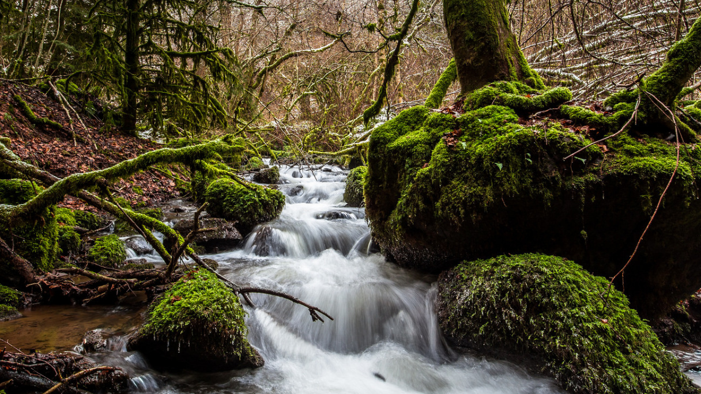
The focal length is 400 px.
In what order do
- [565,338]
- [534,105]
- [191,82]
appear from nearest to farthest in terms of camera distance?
[565,338], [534,105], [191,82]

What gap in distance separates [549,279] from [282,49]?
9532 mm

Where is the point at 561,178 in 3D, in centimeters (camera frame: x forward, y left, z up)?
(368, -177, 18)

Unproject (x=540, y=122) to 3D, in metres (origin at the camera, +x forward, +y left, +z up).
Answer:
(3.90, -1.71, 0.71)

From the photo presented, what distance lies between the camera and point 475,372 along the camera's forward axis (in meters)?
3.76

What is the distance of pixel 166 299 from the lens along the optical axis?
3.22 meters

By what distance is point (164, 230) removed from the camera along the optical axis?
347 centimetres

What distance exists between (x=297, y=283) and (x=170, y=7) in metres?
6.31

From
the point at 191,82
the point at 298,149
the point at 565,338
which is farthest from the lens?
the point at 298,149

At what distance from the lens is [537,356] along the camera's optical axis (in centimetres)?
351

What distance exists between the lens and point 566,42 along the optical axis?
7.57 metres

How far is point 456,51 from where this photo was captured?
15.2ft

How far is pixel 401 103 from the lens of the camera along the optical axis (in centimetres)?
813

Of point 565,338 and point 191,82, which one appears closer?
point 565,338

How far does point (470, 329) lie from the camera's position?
3846mm

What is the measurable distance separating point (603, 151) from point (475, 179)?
1068 millimetres

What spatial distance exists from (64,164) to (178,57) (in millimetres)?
2867

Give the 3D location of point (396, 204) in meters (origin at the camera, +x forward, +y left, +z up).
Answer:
(4.58, -0.47, -0.06)

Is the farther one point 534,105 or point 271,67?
point 271,67

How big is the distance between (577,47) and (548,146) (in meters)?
5.20

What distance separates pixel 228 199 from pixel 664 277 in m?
5.68

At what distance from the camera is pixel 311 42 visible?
54.7ft

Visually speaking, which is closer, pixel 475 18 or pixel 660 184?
pixel 660 184
